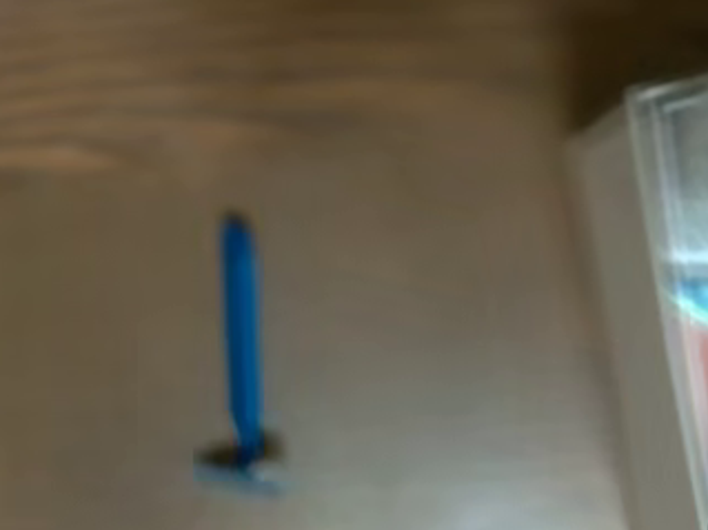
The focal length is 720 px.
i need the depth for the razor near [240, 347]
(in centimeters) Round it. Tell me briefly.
Roughly 31 centimeters from the viewpoint.
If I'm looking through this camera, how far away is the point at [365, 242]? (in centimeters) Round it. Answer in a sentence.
The depth is 31 centimeters.
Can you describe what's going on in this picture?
A blue razor lies on a plain brownish surface with its head toward the bottom of the view. Part of a clear, plastic-looking object with hints of blue and red shows at the right edge, and there is a wood-grain look along the top.
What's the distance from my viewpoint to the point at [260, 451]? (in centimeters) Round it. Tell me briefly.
Close to 31 centimeters.
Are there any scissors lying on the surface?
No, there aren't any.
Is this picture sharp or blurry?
It is quite blurry.
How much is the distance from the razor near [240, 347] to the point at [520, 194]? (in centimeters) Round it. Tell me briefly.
roughly 14 centimeters
